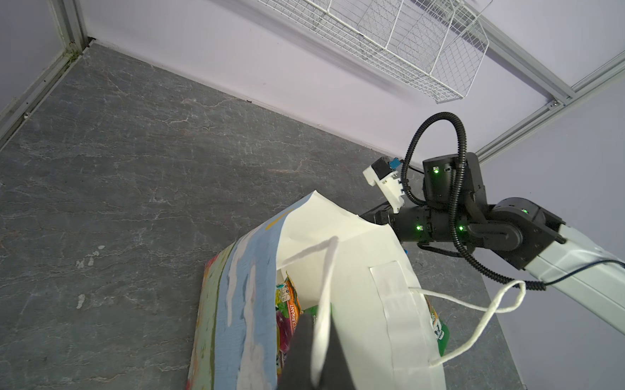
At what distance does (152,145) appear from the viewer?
0.45 meters

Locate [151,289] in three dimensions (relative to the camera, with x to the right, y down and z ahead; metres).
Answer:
(-0.236, 0.129, 0.346)

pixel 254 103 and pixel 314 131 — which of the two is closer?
pixel 254 103

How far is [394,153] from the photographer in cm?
85.3

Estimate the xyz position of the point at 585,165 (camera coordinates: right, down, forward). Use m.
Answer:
(0.715, -0.073, 0.634)

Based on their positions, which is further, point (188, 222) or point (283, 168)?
point (283, 168)

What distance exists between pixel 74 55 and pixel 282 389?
26.81 inches

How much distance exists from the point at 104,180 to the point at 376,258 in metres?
0.43

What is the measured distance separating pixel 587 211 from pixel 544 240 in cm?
54.5

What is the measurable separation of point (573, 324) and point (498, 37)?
65.9 cm

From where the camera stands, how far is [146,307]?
1.096ft

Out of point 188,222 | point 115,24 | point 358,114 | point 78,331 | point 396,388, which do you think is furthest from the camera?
point 358,114

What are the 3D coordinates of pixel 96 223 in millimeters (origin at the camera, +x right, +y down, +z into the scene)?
(-323, 40, 351)

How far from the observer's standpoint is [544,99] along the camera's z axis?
71.1 cm

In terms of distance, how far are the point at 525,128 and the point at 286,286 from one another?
88.4 centimetres

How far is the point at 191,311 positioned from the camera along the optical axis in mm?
356

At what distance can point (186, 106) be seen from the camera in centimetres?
52.1

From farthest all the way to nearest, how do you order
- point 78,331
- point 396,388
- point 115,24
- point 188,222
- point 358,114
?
point 358,114 → point 115,24 → point 188,222 → point 78,331 → point 396,388

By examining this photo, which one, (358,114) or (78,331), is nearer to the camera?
(78,331)

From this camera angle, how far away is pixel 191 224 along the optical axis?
41.4 cm

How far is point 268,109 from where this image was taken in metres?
0.64

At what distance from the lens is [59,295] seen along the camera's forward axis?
0.30 metres

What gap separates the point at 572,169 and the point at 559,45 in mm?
303
